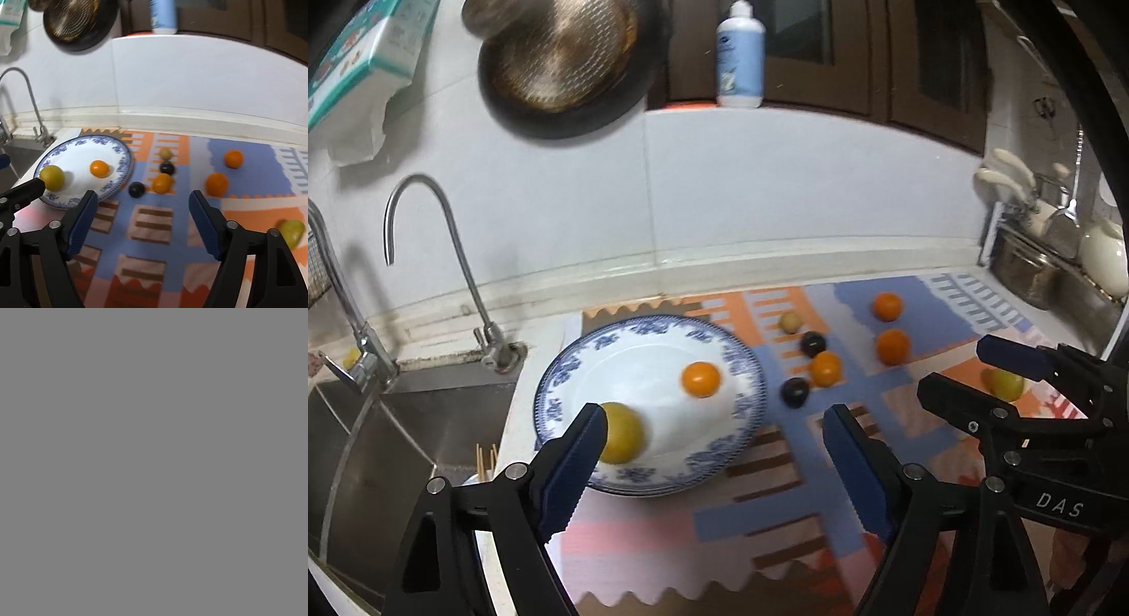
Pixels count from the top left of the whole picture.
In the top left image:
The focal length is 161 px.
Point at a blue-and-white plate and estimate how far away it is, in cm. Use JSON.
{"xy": [122, 167], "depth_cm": 30.2}
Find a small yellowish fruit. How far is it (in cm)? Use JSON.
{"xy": [165, 153], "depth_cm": 31.9}
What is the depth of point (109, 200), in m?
0.254
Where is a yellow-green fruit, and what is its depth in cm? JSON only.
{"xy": [53, 177], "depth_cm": 24.9}
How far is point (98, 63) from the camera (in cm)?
36.3
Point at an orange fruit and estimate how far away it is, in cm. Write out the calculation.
Location: (100, 168)
Opposite edges: (89, 166), (110, 171)
Apparent span = √((110 − 89)² + (171 − 166)²) = 22 px
Physical span ≈ 3.9 cm
Distance from the camera = focal length × physical span / apparent span = 161 × 3.9 / 22 = 28.5 cm
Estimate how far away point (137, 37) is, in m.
0.308
